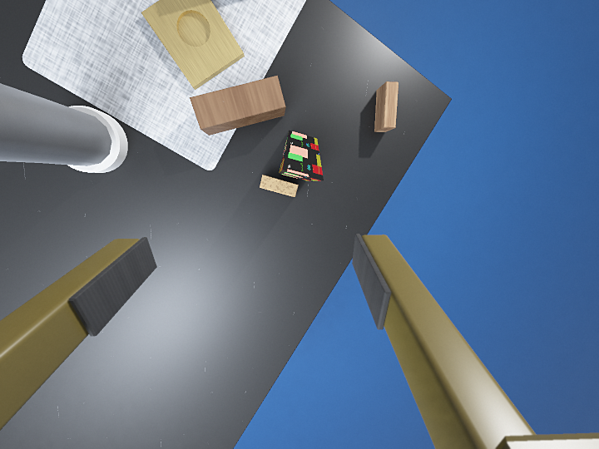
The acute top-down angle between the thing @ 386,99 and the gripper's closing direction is 90°.
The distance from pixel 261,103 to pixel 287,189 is 12 centimeters.
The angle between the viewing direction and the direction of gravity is 13°.
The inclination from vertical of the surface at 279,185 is 90°.
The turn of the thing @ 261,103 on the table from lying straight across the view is 15°.
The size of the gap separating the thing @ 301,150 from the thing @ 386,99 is 10 centimeters.
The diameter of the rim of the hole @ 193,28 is 4 centimeters.
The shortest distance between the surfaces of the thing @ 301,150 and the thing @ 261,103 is 2 centimeters.
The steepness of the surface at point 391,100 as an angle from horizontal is 0°.
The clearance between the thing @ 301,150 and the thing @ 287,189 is 1 centimeter.
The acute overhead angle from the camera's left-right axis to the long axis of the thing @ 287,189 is 16°.
